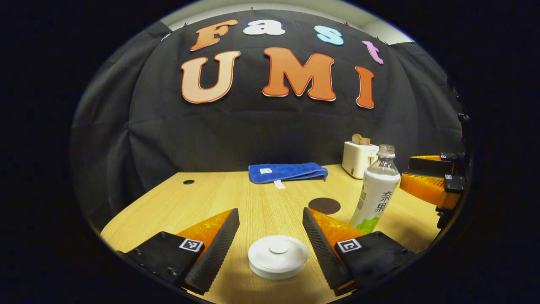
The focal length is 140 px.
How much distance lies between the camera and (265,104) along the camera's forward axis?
0.565 meters

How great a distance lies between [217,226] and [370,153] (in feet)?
1.817

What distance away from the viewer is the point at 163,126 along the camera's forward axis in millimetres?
507

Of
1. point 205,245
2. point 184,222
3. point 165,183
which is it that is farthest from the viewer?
point 165,183

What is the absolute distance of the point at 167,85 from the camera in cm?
45.6

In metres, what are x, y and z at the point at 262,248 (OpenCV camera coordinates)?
(-0.011, 0.146, 0.144)

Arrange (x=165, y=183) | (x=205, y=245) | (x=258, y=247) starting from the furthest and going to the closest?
1. (x=165, y=183)
2. (x=258, y=247)
3. (x=205, y=245)

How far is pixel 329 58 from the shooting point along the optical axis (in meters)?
0.478

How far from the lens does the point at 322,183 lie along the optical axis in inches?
18.88

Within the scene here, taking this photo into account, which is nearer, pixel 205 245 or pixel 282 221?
pixel 205 245

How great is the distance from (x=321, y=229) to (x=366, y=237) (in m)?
0.043

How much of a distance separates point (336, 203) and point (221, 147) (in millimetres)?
533

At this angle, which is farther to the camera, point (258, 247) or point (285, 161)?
point (285, 161)

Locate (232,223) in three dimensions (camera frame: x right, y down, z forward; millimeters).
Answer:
(-39, 81, 119)

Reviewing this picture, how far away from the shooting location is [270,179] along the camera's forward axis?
1.746ft

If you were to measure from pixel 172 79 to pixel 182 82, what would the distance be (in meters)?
0.084

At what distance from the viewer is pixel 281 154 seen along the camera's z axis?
647mm

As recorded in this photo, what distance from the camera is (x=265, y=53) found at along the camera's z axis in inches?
18.72

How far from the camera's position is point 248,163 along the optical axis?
643mm

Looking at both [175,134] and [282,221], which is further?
[175,134]

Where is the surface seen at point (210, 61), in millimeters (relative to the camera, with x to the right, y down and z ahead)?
(-294, -523, 463)

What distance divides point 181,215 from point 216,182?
26.2cm

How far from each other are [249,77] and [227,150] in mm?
398
